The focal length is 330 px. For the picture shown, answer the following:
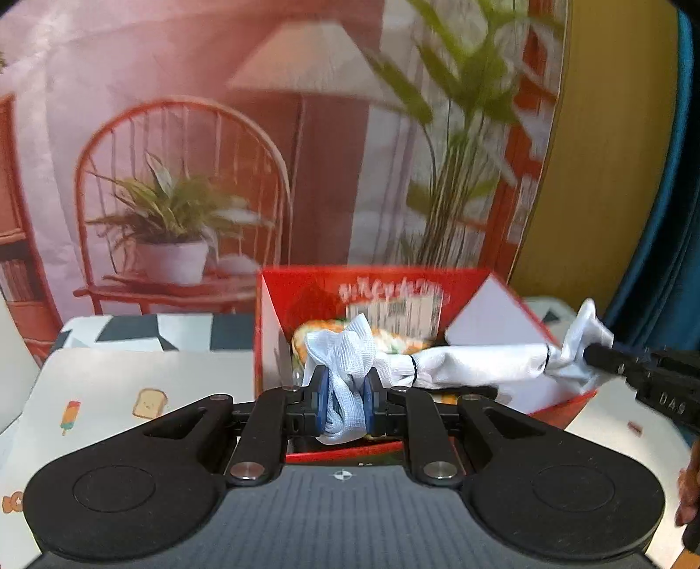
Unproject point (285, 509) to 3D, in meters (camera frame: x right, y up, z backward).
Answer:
(-0.011, -0.039, -0.047)

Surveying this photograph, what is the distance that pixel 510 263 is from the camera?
2.168 ft

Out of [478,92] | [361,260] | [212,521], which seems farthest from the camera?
[361,260]

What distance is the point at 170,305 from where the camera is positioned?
22.01 inches

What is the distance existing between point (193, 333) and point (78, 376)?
18.3 centimetres

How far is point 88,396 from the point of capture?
11.11 inches

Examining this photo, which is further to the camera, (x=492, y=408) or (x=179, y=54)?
(x=179, y=54)

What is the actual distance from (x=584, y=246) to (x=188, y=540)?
768 millimetres

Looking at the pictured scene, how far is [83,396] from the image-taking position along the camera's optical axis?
0.915 feet

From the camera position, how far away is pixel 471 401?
0.091 m

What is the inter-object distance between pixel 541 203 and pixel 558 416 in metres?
0.513

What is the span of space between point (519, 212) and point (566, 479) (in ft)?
2.147

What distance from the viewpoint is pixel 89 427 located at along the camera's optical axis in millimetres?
248

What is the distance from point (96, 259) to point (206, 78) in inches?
14.73

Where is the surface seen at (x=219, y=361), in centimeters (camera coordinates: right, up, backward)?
(-16.2, -9.5, -37.6)

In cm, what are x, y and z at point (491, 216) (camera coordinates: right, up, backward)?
(27.5, 13.4, -59.0)

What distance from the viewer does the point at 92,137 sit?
35.4cm

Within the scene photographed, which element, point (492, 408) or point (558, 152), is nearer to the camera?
point (492, 408)

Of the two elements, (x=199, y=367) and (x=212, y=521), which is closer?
(x=212, y=521)

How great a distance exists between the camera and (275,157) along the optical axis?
1.514 ft

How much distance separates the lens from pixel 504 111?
47.3 centimetres

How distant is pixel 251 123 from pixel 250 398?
0.373m

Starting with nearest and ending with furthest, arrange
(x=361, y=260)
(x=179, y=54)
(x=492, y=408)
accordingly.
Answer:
1. (x=492, y=408)
2. (x=179, y=54)
3. (x=361, y=260)
